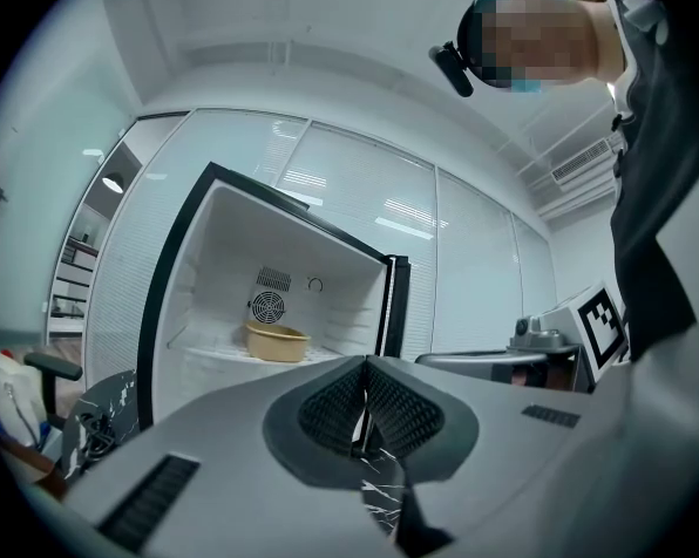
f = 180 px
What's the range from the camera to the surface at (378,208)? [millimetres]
1052 millimeters
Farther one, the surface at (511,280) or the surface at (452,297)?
the surface at (511,280)
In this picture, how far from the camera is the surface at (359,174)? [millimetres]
1071 millimeters
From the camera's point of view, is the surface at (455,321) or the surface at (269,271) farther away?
the surface at (455,321)
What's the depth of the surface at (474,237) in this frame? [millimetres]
1214 millimeters
